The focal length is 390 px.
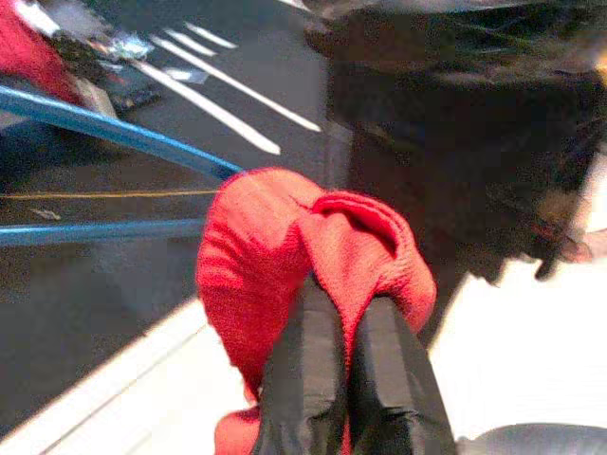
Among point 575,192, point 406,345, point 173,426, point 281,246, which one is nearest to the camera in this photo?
point 406,345

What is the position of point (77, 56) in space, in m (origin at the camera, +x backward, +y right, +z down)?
(-0.950, -0.565, -0.423)

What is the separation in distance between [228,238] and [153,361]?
0.845 m

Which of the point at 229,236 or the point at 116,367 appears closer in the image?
the point at 229,236

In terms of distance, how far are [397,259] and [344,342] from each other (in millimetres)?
23

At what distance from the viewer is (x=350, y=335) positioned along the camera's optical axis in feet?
0.232

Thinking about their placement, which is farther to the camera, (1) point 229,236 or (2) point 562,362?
(2) point 562,362

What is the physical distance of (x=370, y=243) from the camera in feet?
0.293

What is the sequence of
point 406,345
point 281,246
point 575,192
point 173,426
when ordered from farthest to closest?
1. point 173,426
2. point 575,192
3. point 281,246
4. point 406,345

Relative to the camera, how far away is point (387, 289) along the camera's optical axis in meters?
0.078

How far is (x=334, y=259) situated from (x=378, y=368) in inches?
0.98

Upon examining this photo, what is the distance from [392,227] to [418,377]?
3.6 centimetres

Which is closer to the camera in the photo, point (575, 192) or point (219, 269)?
point (219, 269)

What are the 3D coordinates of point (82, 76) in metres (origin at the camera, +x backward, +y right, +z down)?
(-0.982, -0.573, -0.387)

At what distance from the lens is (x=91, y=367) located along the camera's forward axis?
83.4 cm

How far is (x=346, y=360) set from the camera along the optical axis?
0.069 meters

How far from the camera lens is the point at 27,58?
928 millimetres

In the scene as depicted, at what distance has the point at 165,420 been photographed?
2.556 ft

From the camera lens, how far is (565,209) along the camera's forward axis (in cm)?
40.6

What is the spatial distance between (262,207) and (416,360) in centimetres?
6.9

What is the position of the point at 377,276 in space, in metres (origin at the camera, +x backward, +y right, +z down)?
(-0.078, 0.014, 0.010)

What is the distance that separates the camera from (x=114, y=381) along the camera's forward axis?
32.27 inches

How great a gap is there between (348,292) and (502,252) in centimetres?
46.8
